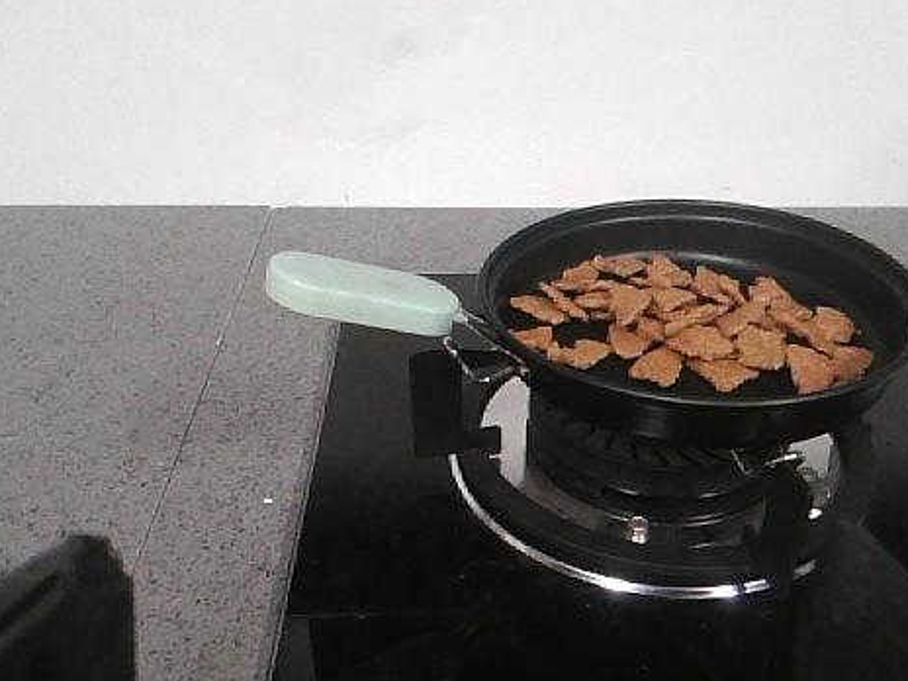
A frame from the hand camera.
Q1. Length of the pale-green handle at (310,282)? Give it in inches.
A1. about 2.5 inches

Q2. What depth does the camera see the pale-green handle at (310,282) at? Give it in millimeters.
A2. about 302 millimeters

